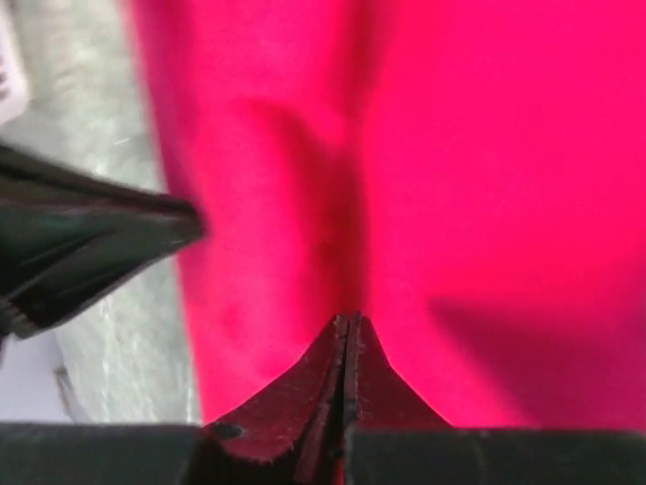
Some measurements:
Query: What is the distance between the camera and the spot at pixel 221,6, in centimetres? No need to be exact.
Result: 19cm
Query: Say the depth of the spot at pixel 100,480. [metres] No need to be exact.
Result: 0.03m
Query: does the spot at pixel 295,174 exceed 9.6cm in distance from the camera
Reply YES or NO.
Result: YES
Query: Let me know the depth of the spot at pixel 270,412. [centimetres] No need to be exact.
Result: 8cm
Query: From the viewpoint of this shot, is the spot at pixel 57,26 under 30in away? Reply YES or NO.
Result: YES
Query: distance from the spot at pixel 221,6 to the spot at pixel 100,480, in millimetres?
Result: 185mm
